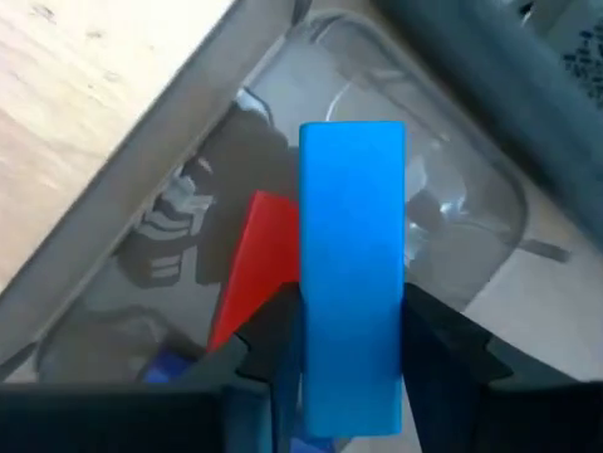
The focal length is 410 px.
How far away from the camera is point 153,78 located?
0.442ft

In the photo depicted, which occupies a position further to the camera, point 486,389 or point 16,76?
point 16,76

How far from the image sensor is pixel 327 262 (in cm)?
8.9

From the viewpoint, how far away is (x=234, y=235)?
146mm

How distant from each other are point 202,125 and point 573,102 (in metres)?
0.111

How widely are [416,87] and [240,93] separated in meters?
0.062

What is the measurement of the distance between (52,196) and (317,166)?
0.324ft

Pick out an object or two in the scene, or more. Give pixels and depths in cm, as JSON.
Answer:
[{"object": "red block", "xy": [259, 257], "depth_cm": 12.0}, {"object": "bright blue bar", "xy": [352, 252], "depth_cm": 8.9}]

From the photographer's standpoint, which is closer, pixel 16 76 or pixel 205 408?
pixel 205 408

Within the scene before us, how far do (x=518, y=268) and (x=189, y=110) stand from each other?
14.1 cm

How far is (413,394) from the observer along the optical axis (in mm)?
87

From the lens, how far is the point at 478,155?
6.01 inches

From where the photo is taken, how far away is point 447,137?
150 millimetres

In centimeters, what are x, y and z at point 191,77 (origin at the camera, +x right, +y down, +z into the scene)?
(-3.7, -5.0, 13.6)

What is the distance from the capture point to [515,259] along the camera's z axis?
0.534 feet

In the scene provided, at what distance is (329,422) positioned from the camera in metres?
0.092

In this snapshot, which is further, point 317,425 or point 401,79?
point 401,79

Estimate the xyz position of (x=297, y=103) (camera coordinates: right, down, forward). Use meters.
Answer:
(-0.001, -0.042, 0.141)
